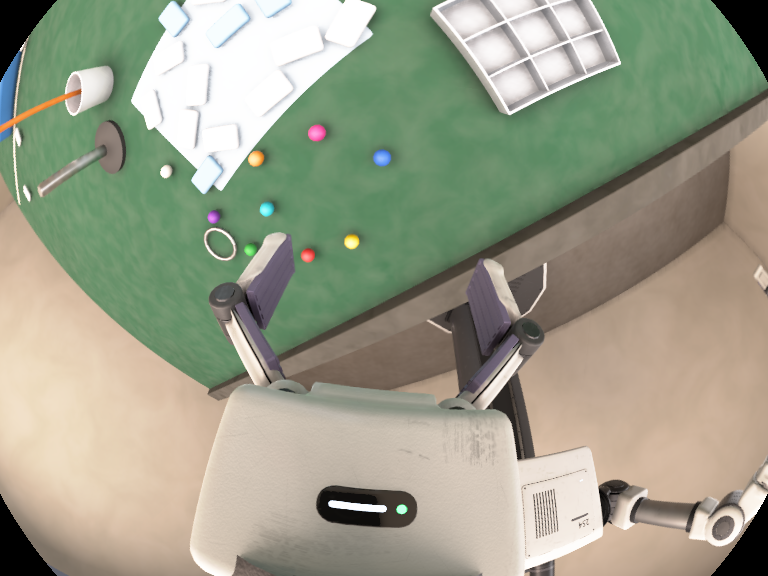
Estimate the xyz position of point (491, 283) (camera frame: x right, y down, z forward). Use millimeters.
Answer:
(50, -2, 114)

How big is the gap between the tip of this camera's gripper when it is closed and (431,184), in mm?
171

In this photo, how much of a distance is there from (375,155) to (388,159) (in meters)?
0.013

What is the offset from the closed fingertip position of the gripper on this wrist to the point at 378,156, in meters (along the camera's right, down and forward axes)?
(-0.005, -0.114, 0.097)

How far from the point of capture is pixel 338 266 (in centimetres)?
35.1

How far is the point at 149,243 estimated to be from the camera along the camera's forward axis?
33.0 cm

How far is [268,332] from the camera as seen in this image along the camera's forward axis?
1.539ft

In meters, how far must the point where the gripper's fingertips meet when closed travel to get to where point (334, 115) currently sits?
0.184

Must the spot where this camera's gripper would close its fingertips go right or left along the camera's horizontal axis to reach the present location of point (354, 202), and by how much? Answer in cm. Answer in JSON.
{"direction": "left", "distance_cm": 3.3}

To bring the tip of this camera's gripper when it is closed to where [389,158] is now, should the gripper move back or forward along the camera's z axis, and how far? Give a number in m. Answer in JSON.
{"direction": "forward", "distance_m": 0.101}

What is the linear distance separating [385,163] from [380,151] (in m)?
0.013

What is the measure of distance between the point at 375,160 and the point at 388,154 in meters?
0.014

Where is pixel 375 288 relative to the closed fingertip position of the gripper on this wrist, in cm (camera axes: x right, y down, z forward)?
(-1.2, 1.4, 23.9)

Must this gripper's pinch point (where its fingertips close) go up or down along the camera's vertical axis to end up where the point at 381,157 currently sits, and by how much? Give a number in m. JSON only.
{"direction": "up", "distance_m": 0.113}

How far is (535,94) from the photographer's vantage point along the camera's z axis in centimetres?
17.4

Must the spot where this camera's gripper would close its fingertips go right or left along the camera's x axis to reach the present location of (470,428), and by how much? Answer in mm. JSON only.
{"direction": "right", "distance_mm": 20}

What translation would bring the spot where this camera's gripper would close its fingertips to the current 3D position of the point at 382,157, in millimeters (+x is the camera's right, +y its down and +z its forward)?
(-1, -113, 97)

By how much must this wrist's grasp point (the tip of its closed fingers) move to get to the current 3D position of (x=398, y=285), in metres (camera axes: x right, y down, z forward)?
(0.021, 0.010, 0.233)

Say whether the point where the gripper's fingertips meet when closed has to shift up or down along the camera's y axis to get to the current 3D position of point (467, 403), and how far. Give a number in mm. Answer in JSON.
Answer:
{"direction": "down", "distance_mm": 47}

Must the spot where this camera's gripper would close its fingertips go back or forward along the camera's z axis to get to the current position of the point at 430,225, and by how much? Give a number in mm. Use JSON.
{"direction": "forward", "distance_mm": 165}
